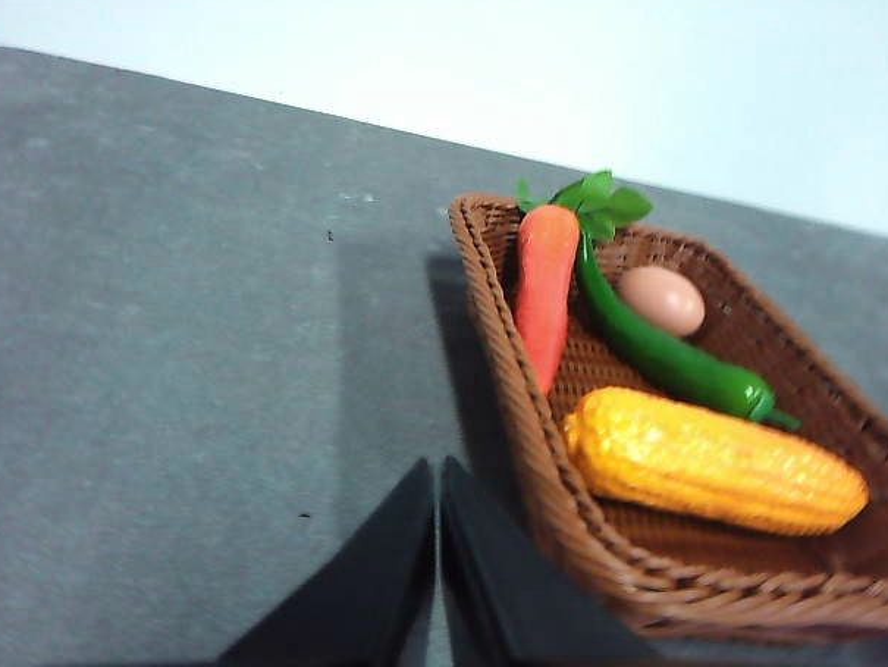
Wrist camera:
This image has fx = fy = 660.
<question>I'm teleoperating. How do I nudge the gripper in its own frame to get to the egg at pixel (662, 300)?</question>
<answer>The fingertips will meet the egg at pixel (662, 300) after a gripper-frame move of 14.0 centimetres right, 6.7 centimetres down and 29.2 centimetres forward.</answer>
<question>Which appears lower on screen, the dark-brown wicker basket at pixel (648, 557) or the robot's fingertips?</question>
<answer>The dark-brown wicker basket at pixel (648, 557) is lower in the image.</answer>
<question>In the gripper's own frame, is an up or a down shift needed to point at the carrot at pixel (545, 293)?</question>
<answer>For pointing at the carrot at pixel (545, 293), the required vertical shift in the gripper frame is down.</answer>
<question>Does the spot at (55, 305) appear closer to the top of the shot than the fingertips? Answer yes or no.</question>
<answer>Yes.</answer>
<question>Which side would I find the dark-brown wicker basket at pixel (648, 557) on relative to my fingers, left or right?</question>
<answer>Horizontally, the dark-brown wicker basket at pixel (648, 557) is offset from the gripper to the right.</answer>
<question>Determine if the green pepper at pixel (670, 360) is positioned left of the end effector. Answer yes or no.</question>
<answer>no</answer>
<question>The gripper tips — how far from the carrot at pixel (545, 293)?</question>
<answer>Right now, the carrot at pixel (545, 293) is 25.5 centimetres from the gripper tips.</answer>
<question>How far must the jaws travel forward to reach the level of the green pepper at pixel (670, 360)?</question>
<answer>Looking down the gripper's axis, the fingertips are behind the green pepper at pixel (670, 360) by 23.7 centimetres.</answer>
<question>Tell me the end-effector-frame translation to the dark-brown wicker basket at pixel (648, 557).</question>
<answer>The fingertips will meet the dark-brown wicker basket at pixel (648, 557) after a gripper-frame move of 6.2 centimetres right, 6.8 centimetres down and 5.9 centimetres forward.</answer>
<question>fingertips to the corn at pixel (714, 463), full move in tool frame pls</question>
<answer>The hand-frame displacement from the fingertips to the corn at pixel (714, 463) is 11.3 centimetres right, 8.4 centimetres down and 13.4 centimetres forward.</answer>
